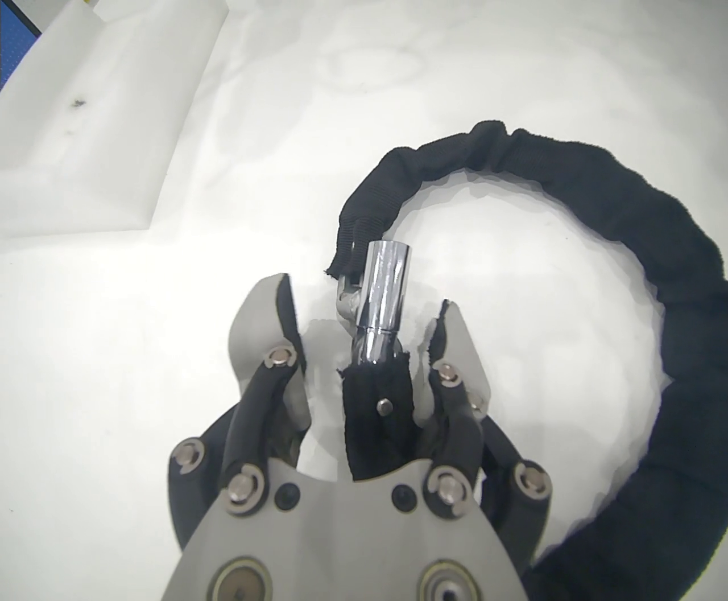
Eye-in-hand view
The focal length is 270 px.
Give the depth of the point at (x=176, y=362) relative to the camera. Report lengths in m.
About 0.146 m.
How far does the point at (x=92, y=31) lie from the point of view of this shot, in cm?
That's 23.3 cm.
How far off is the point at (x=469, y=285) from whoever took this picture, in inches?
5.3 in or so.
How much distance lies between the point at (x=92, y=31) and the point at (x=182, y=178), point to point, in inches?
approx 9.5 in
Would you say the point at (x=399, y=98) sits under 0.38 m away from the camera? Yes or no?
Yes
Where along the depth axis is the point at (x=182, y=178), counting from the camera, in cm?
I'd say 18.5 cm.
